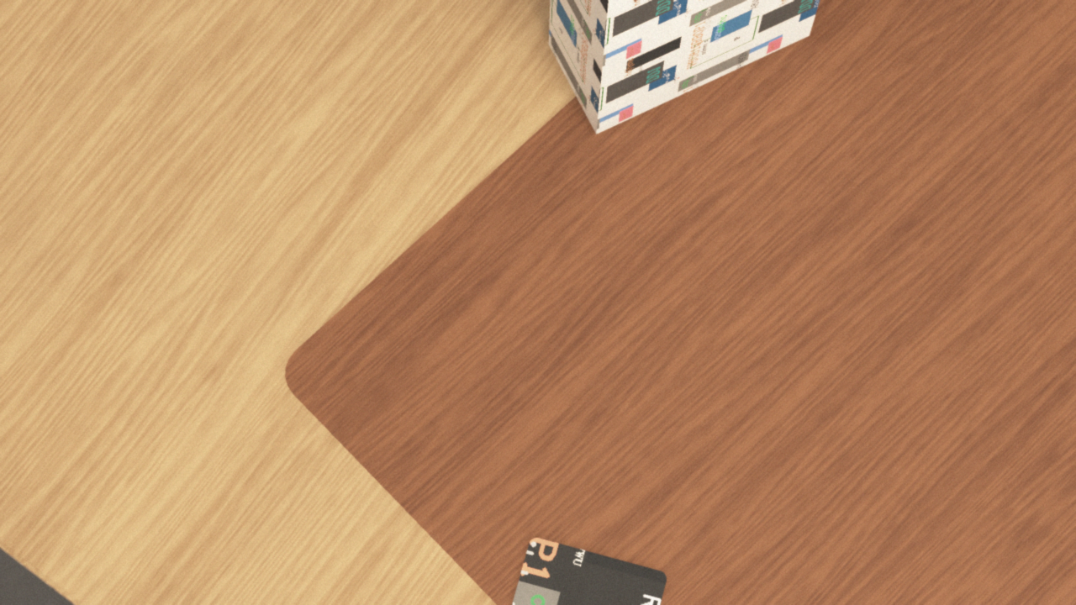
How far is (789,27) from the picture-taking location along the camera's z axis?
954 millimetres

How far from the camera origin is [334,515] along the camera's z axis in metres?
0.919

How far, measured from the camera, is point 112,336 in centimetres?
93.8

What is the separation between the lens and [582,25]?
0.893 metres

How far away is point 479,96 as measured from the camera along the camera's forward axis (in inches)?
38.10

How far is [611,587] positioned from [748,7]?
0.225 m

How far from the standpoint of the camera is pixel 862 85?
3.182ft

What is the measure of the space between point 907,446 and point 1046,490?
55mm

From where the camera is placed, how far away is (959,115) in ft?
3.171

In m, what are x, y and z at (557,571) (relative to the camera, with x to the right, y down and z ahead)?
(0.007, 0.102, 0.912)

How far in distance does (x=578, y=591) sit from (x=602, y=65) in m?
0.198

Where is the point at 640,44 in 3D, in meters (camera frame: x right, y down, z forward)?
(0.038, -0.096, 0.890)

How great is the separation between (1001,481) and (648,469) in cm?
13.6

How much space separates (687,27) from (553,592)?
0.218 metres

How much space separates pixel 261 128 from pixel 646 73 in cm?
15.8

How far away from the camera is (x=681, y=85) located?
0.956 m

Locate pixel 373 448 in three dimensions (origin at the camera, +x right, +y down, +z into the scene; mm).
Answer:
(-63, 56, 926)

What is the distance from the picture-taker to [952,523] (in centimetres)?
92.0
